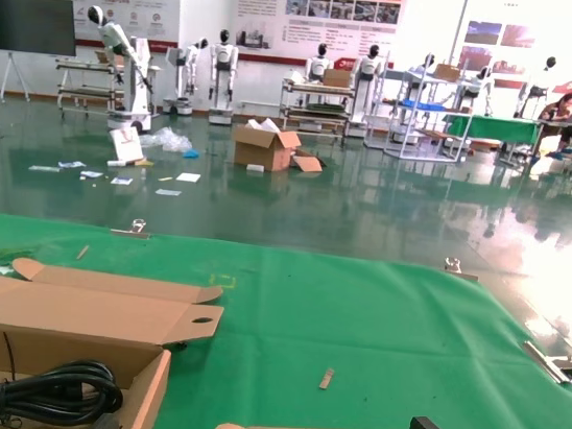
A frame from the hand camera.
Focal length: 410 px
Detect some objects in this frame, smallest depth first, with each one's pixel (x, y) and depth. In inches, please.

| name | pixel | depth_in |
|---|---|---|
| metal binder clip | [138, 225] | 31.4 |
| open brown cardboard box | [272, 150] | 160.1 |
| green table | [508, 130] | 173.1 |
| clear plastic bag | [166, 138] | 186.5 |
| white humanoid robot | [537, 88] | 186.7 |
| white humanoid robot | [483, 81] | 191.9 |
| white humanoid robot | [137, 114] | 197.0 |
| white humanoid robot | [370, 67] | 201.4 |
| open brown cardboard box | [332, 77] | 207.5 |
| white humanoid robot | [316, 66] | 209.6 |
| white humanoid robot | [223, 54] | 210.7 |
| white humanoid robot | [185, 63] | 218.3 |

